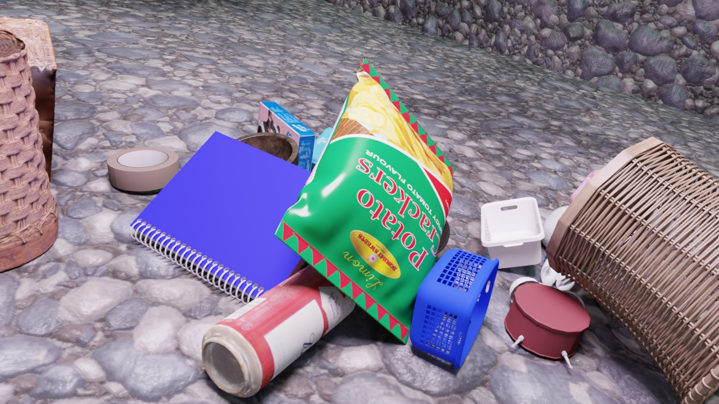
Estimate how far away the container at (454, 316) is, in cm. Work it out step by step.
Endpoints: (465, 250), (434, 357)
Actual size ≈ 11.6 cm
Apparent size = √((465 - 434)² + (357 - 250)²) = 111 px
Focal length ≈ 520 px
Depth = focal length · actual size / apparent size = 520 · 11.6 / 111 = 54.3 cm
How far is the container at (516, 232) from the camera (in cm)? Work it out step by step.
Endpoints: (512, 199), (512, 267)
Actual size ≈ 9.7 cm
Apparent size = 267 - 199 = 68 px
Depth = focal length · actual size / apparent size = 520 · 9.7 / 68 = 74.2 cm
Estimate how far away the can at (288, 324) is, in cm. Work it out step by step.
Endpoints: (211, 379), (328, 281)
Actual size ≈ 14.5 cm
Apparent size = √((328 - 211)² + (379 - 281)²) = 153 px
Depth = focal length · actual size / apparent size = 520 · 14.5 / 153 = 49.3 cm
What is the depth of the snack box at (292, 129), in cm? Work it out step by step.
Endpoints: (260, 102), (310, 169)
Actual size ≈ 14.0 cm
Apparent size = √((310 - 260)² + (169 - 102)²) = 84 px
Depth = focal length · actual size / apparent size = 520 · 14.0 / 84 = 86.7 cm
